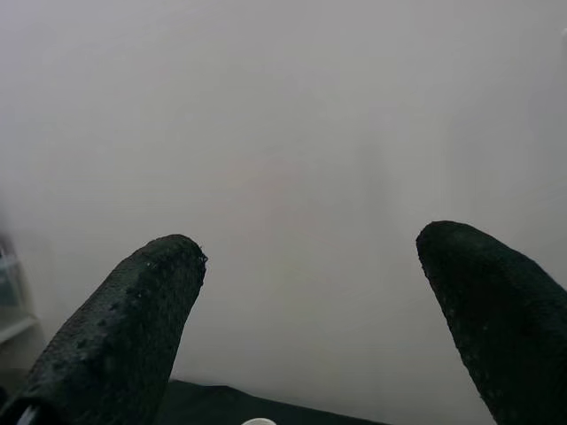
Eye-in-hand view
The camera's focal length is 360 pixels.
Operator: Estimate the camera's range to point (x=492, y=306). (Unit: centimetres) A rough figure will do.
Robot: Approximately 7 cm
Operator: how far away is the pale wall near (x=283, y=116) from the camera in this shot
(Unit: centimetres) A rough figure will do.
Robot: Approximately 49 cm
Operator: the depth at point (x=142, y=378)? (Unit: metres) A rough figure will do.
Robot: Approximately 0.07 m
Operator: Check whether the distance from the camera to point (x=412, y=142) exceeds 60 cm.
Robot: No
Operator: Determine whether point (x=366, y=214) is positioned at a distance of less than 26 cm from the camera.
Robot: No
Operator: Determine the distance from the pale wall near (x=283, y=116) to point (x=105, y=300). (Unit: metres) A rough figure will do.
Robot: Approximately 0.45 m
